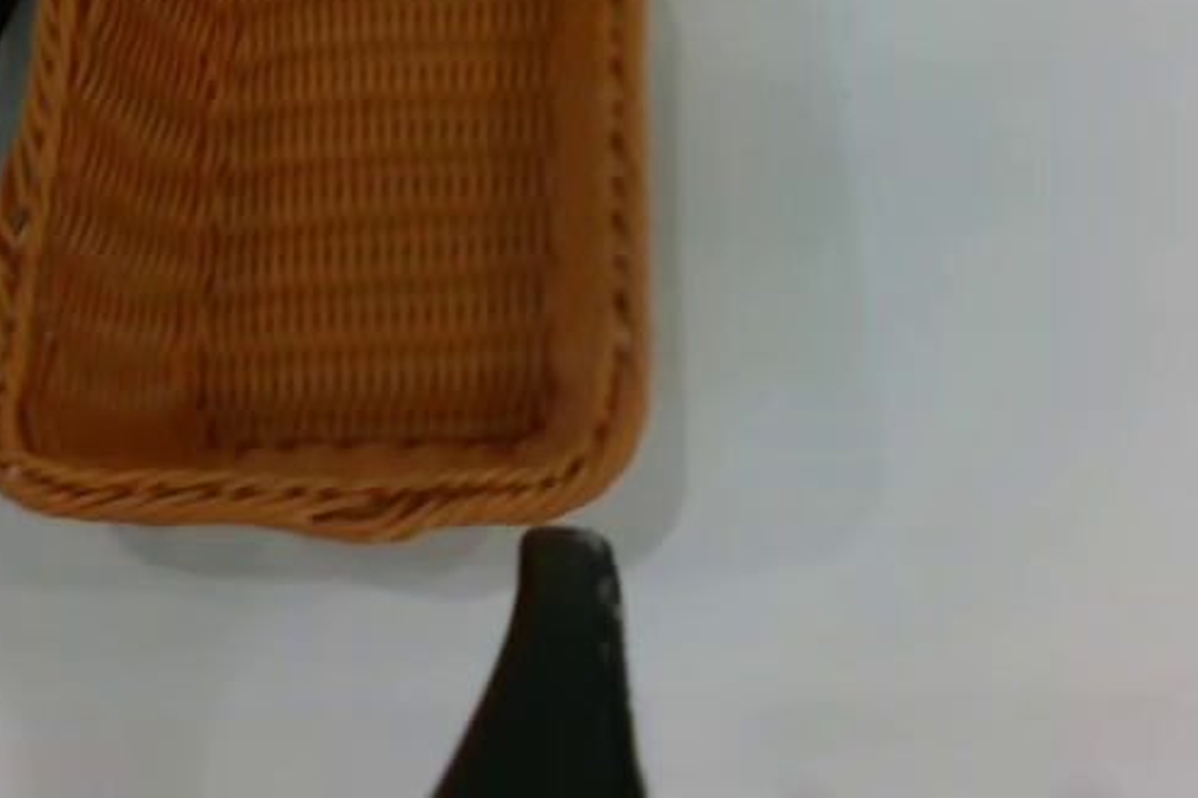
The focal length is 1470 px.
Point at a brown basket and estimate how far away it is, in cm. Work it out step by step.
Location: (318, 229)
Opposite edges: (30, 92), (641, 92)
Apparent size = 641 − 30 = 611 px
Real size ≈ 20.0 cm
Depth = focal length × real size ÷ apparent size = 1470 × 20.0 ÷ 611 = 48.1 cm
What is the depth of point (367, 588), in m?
0.479
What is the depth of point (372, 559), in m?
0.482
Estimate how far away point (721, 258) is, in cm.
49.6
